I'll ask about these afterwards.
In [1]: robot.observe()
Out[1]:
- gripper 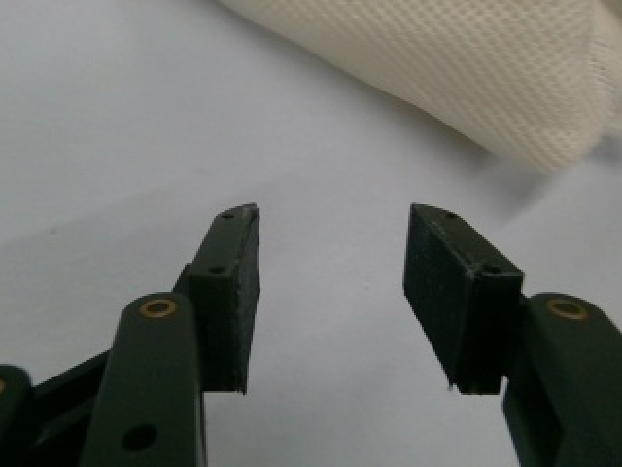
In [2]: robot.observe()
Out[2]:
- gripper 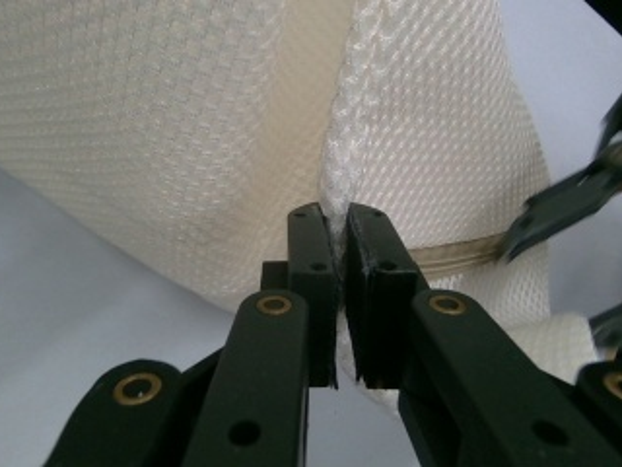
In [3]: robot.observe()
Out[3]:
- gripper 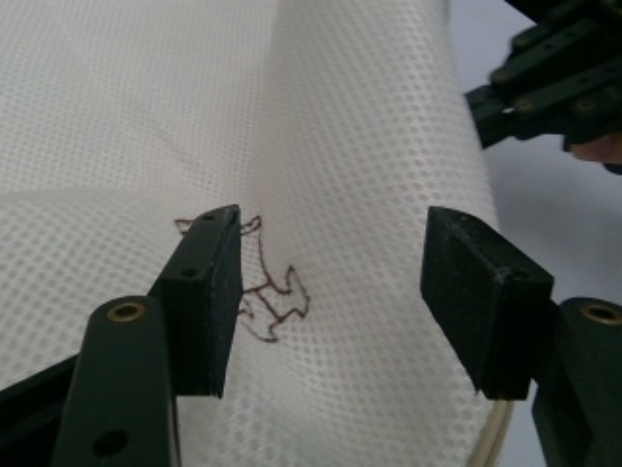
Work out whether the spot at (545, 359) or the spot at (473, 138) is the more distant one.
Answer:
The spot at (473, 138).
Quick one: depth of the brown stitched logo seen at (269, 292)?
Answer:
20.4 cm.
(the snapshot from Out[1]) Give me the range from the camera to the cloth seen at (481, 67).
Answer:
17.5 cm.
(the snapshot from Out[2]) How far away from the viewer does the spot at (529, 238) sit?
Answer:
15.4 cm.
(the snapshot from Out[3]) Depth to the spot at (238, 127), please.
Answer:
25.7 cm.
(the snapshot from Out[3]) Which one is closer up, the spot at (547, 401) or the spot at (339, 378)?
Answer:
The spot at (547, 401).
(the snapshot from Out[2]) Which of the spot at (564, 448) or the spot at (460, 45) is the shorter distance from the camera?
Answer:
The spot at (564, 448).
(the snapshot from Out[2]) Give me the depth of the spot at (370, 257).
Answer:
8.6 cm.
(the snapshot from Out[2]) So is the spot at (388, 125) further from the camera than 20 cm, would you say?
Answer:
Nope.
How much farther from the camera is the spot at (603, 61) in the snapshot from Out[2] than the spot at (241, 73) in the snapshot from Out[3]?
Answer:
9.4 cm.
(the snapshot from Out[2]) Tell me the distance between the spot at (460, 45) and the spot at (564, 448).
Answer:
10.8 cm.
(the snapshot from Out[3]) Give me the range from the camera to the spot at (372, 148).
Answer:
17.4 cm.
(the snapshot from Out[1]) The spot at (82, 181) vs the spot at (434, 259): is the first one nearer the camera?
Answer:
Nope.
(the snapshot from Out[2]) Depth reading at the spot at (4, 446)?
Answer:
13.1 cm.
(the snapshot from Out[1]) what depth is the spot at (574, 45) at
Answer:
16.8 cm.
